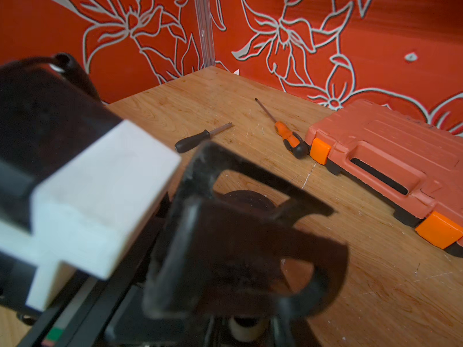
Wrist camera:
**Question:** Would the gripper have to move left or right to meet the orange toolbox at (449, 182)?
**Answer:** right

**Question:** Camera-to-orange toolbox range? (Unit: m) Digits only.
**Answer:** 0.265

